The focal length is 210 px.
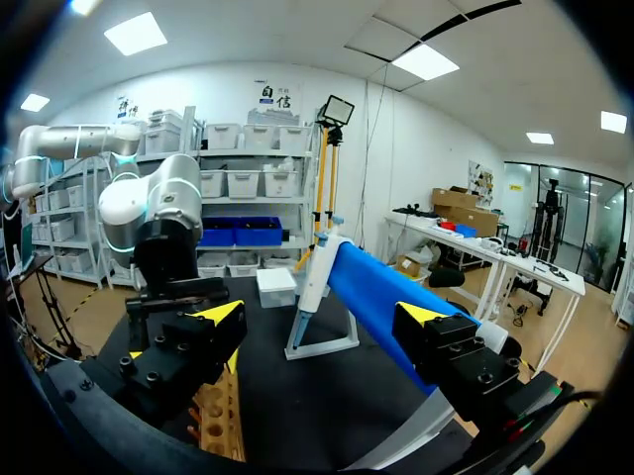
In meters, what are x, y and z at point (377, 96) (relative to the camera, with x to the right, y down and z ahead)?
(0.778, -1.865, 2.377)

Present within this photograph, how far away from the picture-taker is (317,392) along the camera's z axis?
292mm

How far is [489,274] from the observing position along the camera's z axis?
1.196 metres

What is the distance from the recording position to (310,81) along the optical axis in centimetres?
207.7

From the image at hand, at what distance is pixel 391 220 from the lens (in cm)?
236.3

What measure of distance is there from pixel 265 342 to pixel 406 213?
2136 mm

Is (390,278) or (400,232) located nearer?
(390,278)

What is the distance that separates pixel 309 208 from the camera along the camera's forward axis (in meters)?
1.882

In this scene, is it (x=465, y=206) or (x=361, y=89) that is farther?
(x=465, y=206)

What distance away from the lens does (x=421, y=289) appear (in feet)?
0.516

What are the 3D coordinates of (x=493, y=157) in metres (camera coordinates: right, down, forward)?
(4.162, -1.780, 3.528)

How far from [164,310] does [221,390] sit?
134 millimetres

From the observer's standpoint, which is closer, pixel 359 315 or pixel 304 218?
pixel 359 315

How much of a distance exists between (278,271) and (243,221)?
1.704 meters

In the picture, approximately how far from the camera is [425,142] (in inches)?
109.74

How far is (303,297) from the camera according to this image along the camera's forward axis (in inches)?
11.48

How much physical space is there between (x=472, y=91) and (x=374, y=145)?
5.691 feet

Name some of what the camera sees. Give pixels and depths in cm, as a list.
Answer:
- pipette (314,278): 28.6 cm
